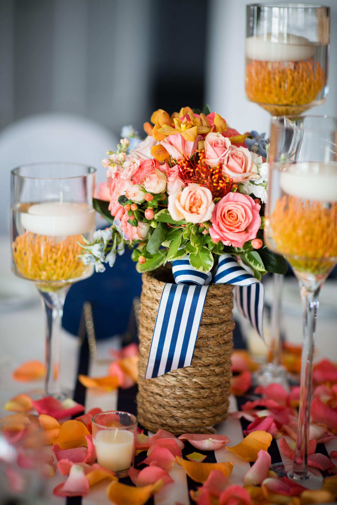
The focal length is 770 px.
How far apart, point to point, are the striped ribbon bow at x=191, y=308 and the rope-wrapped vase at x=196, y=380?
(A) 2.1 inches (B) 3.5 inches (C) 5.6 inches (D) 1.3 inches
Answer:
B
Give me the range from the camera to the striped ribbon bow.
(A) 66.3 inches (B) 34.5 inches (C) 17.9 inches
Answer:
B
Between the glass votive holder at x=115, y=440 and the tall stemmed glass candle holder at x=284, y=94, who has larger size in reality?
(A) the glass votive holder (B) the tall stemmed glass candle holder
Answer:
B
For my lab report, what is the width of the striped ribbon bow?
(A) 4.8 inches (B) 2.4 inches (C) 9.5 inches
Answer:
A
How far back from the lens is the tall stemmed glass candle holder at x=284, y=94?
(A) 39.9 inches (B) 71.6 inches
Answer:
A
